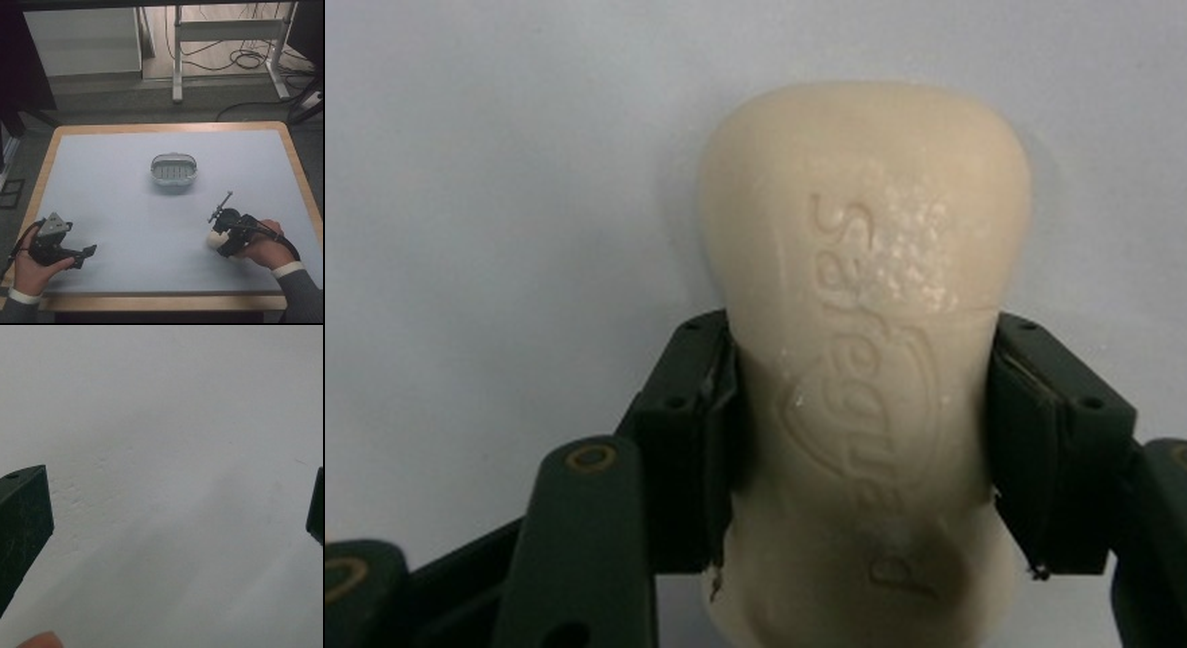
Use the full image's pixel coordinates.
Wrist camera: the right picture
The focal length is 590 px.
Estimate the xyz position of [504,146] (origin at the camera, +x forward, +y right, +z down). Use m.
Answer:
(0.115, -0.047, -0.033)

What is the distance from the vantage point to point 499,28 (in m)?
0.11

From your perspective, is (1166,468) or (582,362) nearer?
(1166,468)

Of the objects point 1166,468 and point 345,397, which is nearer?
point 1166,468

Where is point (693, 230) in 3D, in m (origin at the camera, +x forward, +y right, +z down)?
(0.115, -0.012, -0.018)

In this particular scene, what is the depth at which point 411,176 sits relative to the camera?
0.12 meters

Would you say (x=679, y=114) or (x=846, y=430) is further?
(x=679, y=114)

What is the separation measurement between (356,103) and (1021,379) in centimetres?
12.7

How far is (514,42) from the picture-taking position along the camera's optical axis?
11.2 cm

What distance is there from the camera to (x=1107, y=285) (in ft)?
0.36

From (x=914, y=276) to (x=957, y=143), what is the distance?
19 mm

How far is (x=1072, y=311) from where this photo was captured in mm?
110

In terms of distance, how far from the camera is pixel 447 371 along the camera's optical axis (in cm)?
12.1

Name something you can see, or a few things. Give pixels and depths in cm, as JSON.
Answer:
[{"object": "soap", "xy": [871, 365], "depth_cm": 7.4}]

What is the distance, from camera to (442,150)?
0.12 m

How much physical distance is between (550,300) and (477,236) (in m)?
0.02

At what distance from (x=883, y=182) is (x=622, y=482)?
0.05 meters

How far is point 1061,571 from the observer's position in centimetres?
7.1
